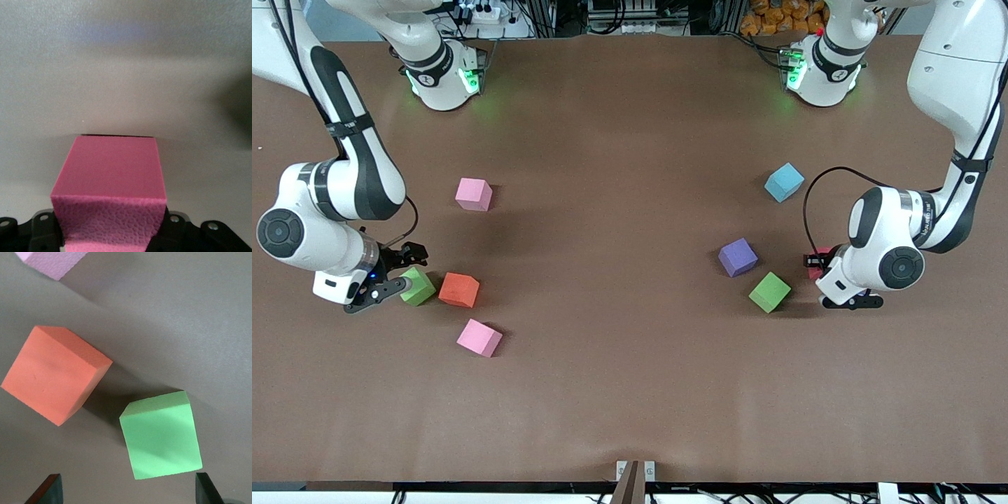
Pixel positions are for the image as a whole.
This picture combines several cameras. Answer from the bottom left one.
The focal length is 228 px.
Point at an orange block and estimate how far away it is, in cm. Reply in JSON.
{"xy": [55, 374], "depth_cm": 18.0}
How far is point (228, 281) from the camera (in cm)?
20.9
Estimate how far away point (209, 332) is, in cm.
22.1
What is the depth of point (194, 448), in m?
0.188
